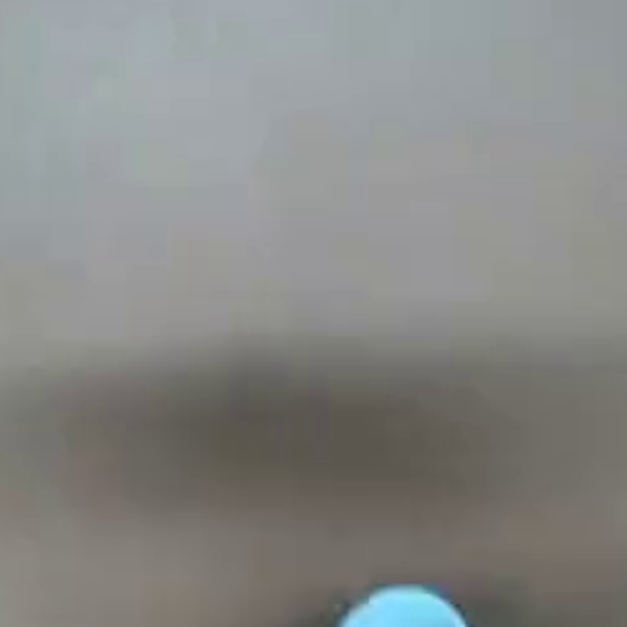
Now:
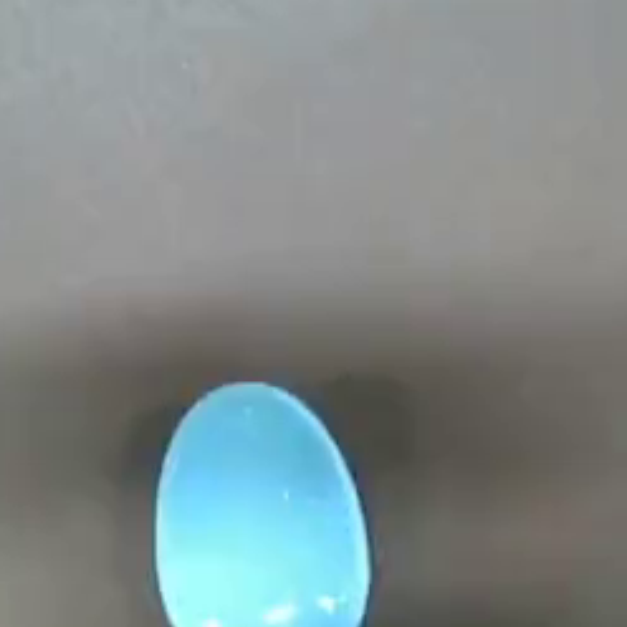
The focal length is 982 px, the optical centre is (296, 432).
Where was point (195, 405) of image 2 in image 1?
[365, 607]
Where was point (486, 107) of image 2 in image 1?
[600, 389]
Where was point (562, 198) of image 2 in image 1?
out of view
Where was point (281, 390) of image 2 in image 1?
[428, 594]
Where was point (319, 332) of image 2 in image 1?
[461, 551]
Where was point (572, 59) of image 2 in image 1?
out of view
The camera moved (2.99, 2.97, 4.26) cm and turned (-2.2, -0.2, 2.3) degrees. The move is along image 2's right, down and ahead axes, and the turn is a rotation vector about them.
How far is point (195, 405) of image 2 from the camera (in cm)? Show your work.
Match in image 1: (365, 607)
Lens distortion: small
With the camera's turn undone = (365, 607) rotated by (2.2, 0.2, -2.3) degrees = (374, 565)
Shift in x = 374 - 195 = 179 px
Pixels from centre = 374 - 296 = 78 px
Depth = (focal length * move right - pixels from centre * move ahead) / shift = (982 * 2.99 - 78 * 4.26) / 179 = (2936.18 - 332.28) / 179 = 2603.9 / 179 = 14.5 cm
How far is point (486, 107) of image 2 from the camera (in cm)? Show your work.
Match in image 1: (600, 389)
Lens distortion: small
With the camera's turn undone = (600, 389) rotated by (2.2, 0.2, -2.3) degrees = (602, 339)
Shift in y = 339 - 107 = 232 px
Pixels from centre = 339 - 432 = -93 px
Depth = (focal length * move down - pixels from centre * move ahead) / shift = (982 * 2.97 - (-93) * 4.26) / 232 = (2916.54 - (-396.18)) / 232 = 3312.72 / 232 = 14.3 cm
